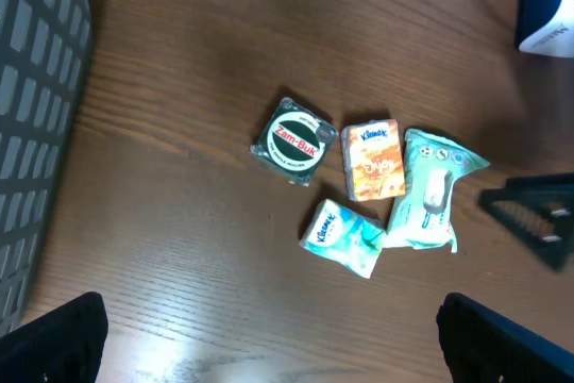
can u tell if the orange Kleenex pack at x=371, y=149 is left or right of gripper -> right
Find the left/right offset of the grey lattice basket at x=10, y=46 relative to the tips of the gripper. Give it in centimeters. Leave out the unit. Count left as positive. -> 13.5
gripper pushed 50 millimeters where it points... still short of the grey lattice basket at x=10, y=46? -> yep
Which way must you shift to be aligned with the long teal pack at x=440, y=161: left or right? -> right
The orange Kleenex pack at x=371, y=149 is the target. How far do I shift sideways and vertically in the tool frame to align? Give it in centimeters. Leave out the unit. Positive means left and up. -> (-9.7, -3.6)
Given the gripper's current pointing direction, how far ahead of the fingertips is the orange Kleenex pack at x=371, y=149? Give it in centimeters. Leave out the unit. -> 24.2
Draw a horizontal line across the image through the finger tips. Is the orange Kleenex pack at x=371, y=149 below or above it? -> above
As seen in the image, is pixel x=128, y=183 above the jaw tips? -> yep
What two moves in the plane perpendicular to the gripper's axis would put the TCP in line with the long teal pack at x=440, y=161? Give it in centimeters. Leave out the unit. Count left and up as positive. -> (-16.7, -4.8)
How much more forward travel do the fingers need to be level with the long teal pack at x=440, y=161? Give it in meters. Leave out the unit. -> 0.244
